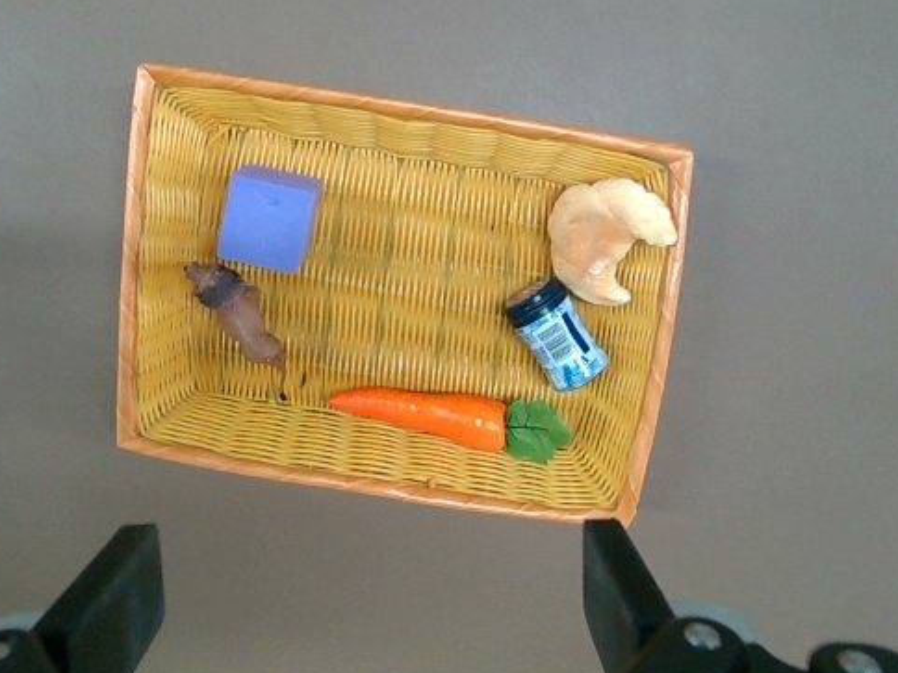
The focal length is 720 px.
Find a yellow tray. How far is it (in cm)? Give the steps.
Pixel: (177, 175)
Opposite edges: (125, 259), (670, 342)
Span in the image = sqrt((670 - 125)^2 + (342 - 259)^2) = 551 px
True span ≈ 39.6 cm
Depth = focal length * true span / span in the image = 720 * 39.6 / 551 = 51.7 cm
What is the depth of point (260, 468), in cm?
53.1
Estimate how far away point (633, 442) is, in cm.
53.5
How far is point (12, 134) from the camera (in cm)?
56.8
